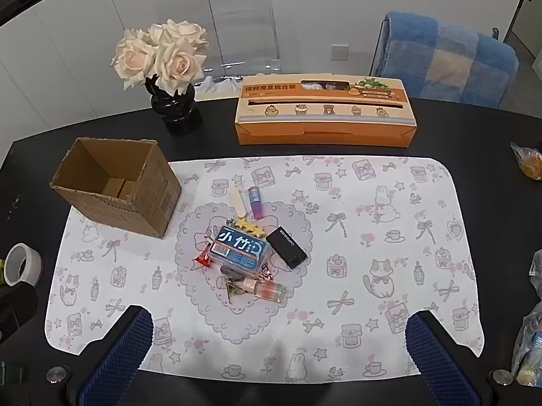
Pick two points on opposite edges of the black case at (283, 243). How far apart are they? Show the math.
Real size ≈ 7.0 cm
Opposite edges: (272, 231), (301, 264)
Size in the image = √((301 - 272)² + (264 - 231)²) = 44 px
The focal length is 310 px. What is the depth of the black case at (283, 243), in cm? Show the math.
Depth = focal length · real size / size in the image = 310 · 7.0 / 44 = 49.3 cm
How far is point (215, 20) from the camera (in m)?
1.098
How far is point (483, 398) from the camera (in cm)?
6.1
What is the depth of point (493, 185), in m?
0.519
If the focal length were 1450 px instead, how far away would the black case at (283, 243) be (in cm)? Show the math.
Depth = focal length · real size / size in the image = 1450 · 7.0 / 44 = 230.7 cm
